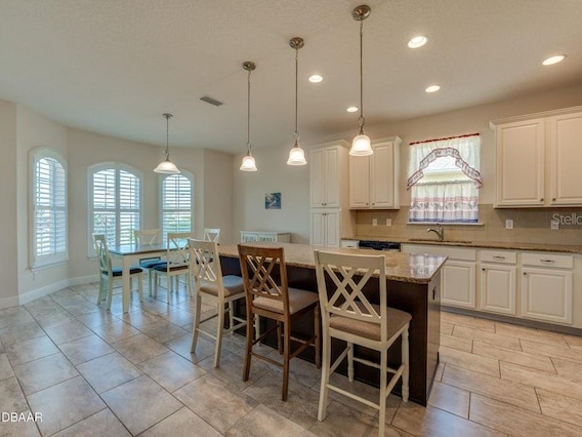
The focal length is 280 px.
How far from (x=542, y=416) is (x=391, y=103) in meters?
3.41

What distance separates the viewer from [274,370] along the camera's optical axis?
7.70 ft

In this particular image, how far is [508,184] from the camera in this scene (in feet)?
11.4

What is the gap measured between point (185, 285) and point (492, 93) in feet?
17.5

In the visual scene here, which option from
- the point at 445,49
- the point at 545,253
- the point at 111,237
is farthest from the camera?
the point at 111,237

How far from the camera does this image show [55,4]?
6.65 feet

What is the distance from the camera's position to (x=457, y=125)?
399 cm

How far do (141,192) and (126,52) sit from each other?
3.71 m

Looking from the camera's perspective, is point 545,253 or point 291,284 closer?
point 291,284

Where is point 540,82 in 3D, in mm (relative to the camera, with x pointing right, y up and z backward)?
(2795, 1521, -3192)

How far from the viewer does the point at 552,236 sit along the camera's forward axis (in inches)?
137

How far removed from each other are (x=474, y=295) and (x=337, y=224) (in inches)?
77.8

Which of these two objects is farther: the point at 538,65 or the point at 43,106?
the point at 43,106

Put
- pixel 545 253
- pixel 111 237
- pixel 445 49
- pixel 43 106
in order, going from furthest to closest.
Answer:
pixel 111 237, pixel 43 106, pixel 545 253, pixel 445 49

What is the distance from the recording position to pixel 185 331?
309cm

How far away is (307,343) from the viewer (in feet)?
7.05

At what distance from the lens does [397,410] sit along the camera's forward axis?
6.16 ft

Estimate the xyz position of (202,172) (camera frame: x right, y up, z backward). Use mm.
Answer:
(-1956, 1005, -6220)

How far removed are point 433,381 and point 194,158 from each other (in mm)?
5780

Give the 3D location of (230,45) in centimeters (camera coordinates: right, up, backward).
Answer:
(-54, 153, -250)

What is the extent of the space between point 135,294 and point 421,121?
5.19m

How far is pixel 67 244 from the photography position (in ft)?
16.0

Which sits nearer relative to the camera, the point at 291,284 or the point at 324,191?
the point at 291,284
